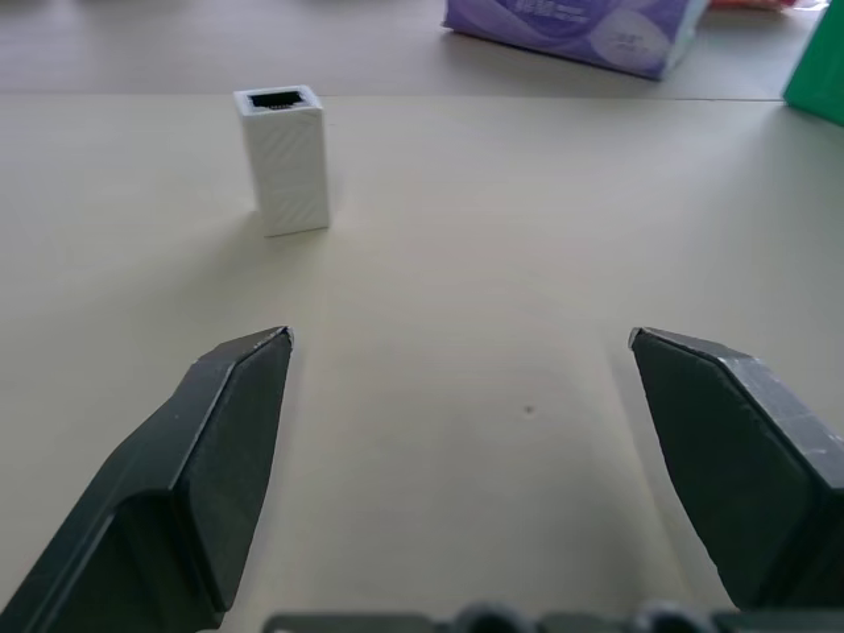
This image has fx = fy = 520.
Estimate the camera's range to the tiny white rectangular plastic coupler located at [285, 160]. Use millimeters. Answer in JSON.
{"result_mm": 139}

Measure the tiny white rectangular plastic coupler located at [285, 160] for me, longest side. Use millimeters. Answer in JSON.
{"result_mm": 40}

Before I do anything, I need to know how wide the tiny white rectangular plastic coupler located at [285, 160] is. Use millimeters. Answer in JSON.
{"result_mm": 20}

